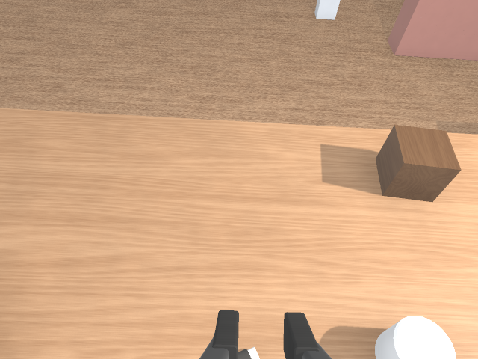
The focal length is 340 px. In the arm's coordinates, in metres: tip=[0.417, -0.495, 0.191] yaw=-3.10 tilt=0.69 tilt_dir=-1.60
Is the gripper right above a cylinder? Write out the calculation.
Cylinder: pixel (414, 341)
Spot straight below the gripper: below the picture
Gap right in the picture ≈ 0.117 m
Gap up in the picture ≈ 0.017 m
Picture right, in the arm's axes = (cos(yaw), sin(yaw)) = (cos(-3.10), sin(-3.10)) = (-0.999, -0.042)
Picture up, in the arm's axes = (-sin(yaw), cos(yaw)) = (0.042, -0.999)
Move = gap right * picture right + gap up * picture up = 0.117 * (-0.999, -0.042) + 0.017 * (0.042, -0.999) = (-0.116, -0.022) m
New position = tip + move = (0.417, -0.495) + (-0.116, -0.022) = (0.301, -0.517) m
Distance to move = sqrt((-0.116)^2 + (-0.022)^2) = 0.118 m
Lined up (within 0.02 m)? 0.118 >= 0.02, so no
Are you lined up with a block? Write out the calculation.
Block: pixel (416, 163)
Spot straight below the gripper: below the picture
Gap right in the picture ≈ 0.158 m
Gap up in the picture ≈ 0.171 m
Picture right, in the arm's axes = (cos(yaw), sin(yaw)) = (cos(-3.10), sin(-3.10)) = (-0.999, -0.042)
Picture up, in the arm's axes = (-sin(yaw), cos(yaw)) = (0.042, -0.999)
Move = gap right * picture right + gap up * picture up = 0.158 * (-0.999, -0.042) + 0.171 * (0.042, -0.999) = (-0.151, -0.177) m
New position = tip + move = (0.417, -0.495) + (-0.151, -0.177) = (0.266, -0.672) m
Distance to move = sqrt((-0.151)^2 + (-0.177)^2) = 0.233 m
Lined up (within 0.02 m)? 0.233 >= 0.02, so no
